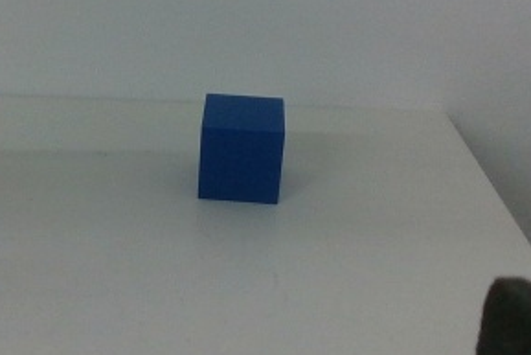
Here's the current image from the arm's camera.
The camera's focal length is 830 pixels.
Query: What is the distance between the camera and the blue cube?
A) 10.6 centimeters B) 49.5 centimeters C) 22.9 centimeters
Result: B
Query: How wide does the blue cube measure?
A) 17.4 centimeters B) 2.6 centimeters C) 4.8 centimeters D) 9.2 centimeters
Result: C
